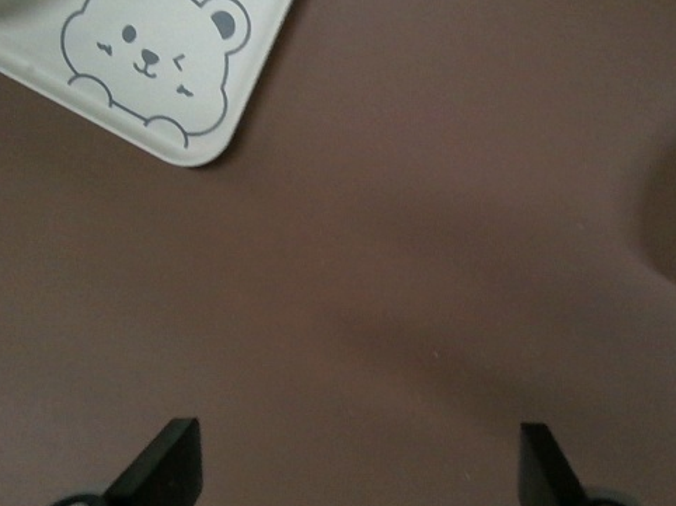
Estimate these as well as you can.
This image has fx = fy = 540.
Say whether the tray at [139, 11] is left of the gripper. Yes.
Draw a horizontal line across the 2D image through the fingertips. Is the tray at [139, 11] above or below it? Above.
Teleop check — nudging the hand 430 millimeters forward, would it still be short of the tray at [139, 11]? No.
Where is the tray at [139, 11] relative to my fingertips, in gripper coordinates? Left 152 millimeters, up 181 millimeters, forward 199 millimeters.
